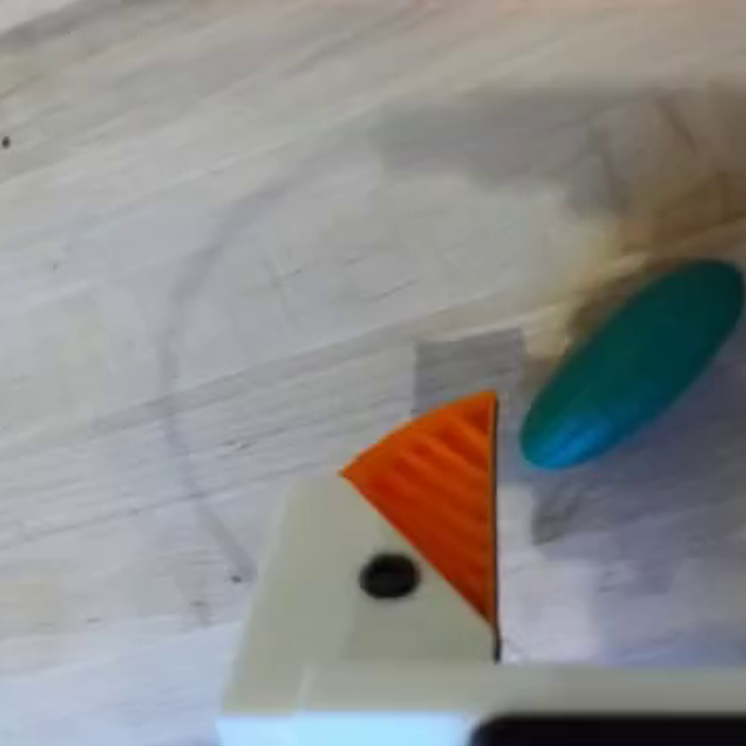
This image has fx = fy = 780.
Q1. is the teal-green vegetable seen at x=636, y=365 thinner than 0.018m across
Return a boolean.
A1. false

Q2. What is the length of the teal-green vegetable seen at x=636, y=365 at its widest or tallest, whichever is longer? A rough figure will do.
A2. 0.09m end to end.

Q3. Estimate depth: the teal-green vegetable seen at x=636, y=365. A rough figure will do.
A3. Somewhere near 0.23m.

